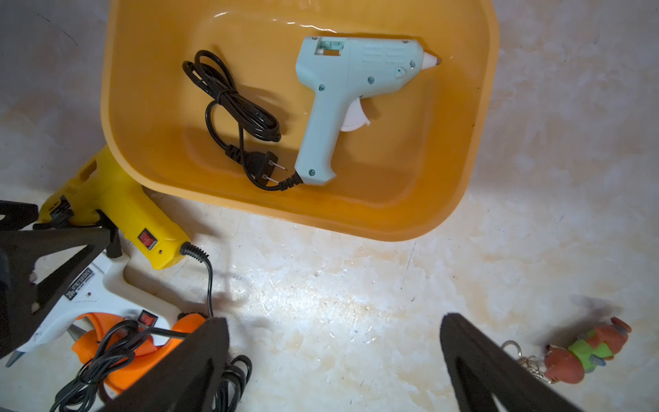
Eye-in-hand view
Relative to the gripper, is the pale teal glue gun near <348, 69> on the left? True or false? false
fingertips—the yellow glue gun near <101, 189> distance? No need to be exact. roughly 0.24 metres
How far forward must the end effector still travel before its fingertips draw level with the pale teal glue gun near <348, 69>? No need to be exact. About 0.14 metres, forward only.
Teleop question: on the wrist feed, do I drive up or down to aim at the pale teal glue gun near <348, 69>? In the picture, up.
